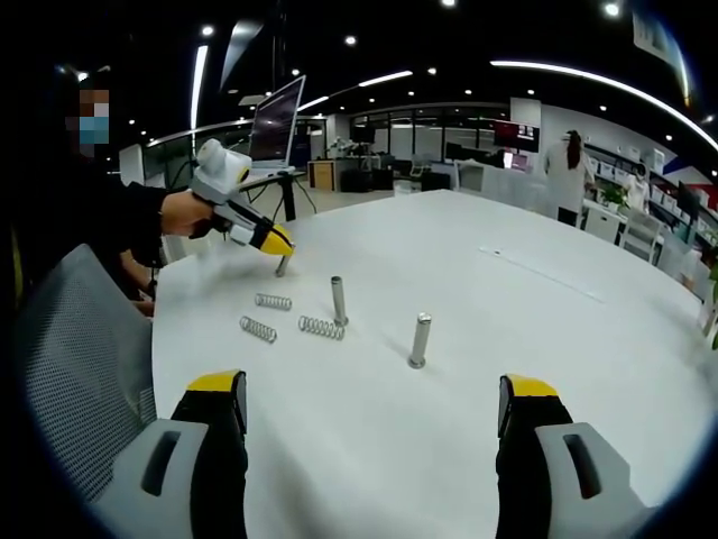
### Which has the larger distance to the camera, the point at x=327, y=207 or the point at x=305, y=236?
the point at x=327, y=207

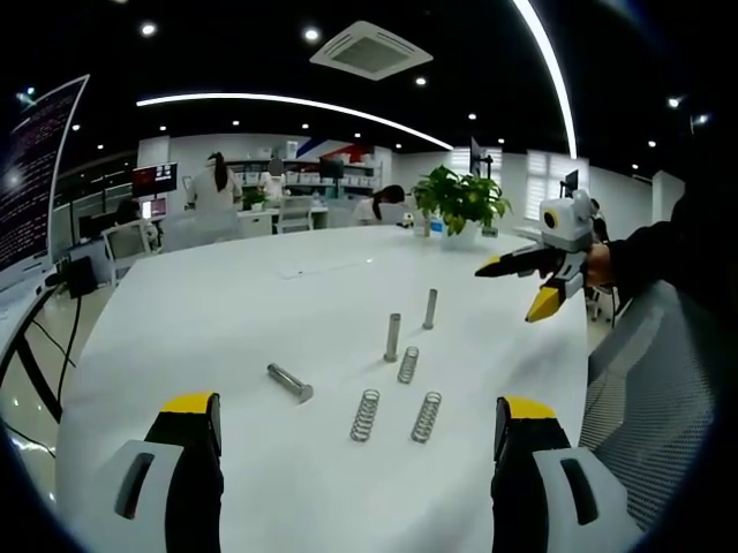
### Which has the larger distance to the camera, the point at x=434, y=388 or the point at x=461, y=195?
the point at x=461, y=195

